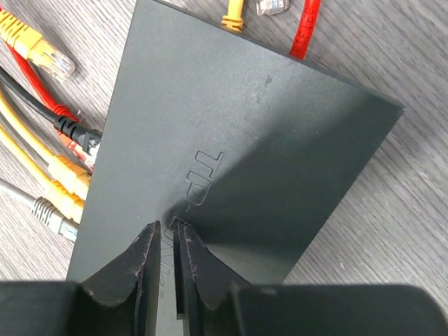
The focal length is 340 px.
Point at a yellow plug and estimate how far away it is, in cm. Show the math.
Pixel: (29, 42)
Opposite edges: (22, 57), (42, 35)
Span in pixels = sqrt((42 - 22)^2 + (57 - 35)^2) = 30 px
Real span ≈ 1.6 cm
Distance = focal length * real span / span in pixels = 340 * 1.6 / 30 = 18.1 cm
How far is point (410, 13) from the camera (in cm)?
12.5
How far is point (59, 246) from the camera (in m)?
0.231
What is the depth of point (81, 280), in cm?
19.3
